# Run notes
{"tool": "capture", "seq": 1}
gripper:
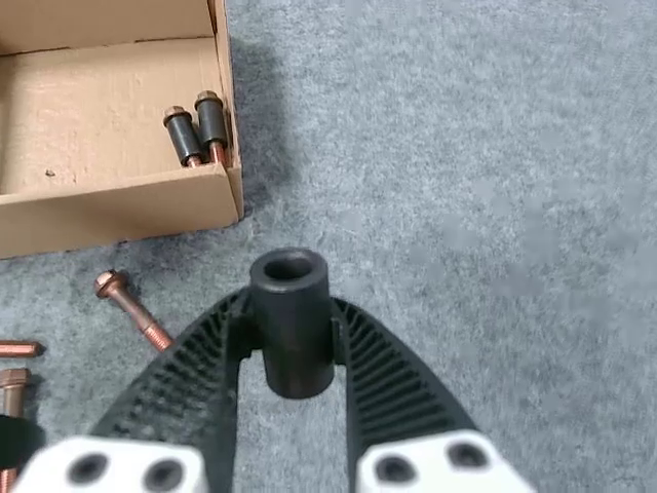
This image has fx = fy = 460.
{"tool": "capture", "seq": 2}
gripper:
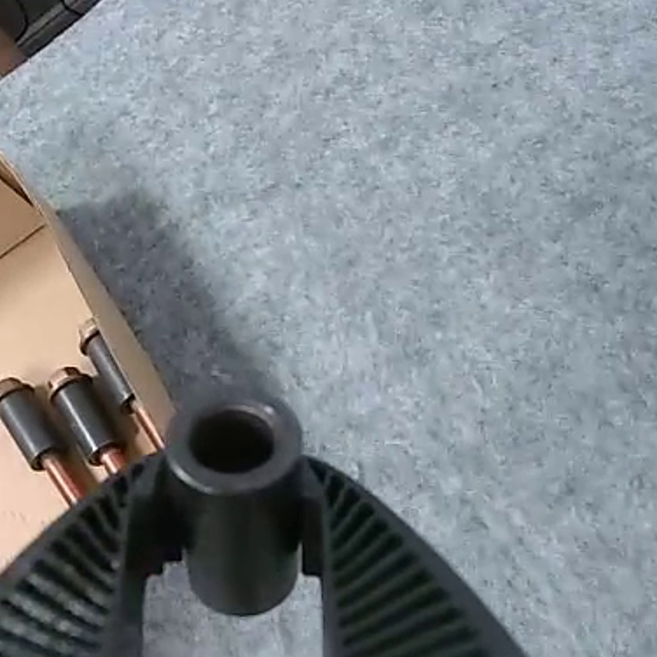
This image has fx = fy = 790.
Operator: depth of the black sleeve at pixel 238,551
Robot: 12 cm, roughly.
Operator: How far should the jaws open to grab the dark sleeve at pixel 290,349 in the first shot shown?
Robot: It measures about 2 cm.
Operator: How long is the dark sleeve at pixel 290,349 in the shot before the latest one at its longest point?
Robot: About 4 cm, I think.
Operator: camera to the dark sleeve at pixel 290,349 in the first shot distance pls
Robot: The depth is 12 cm.
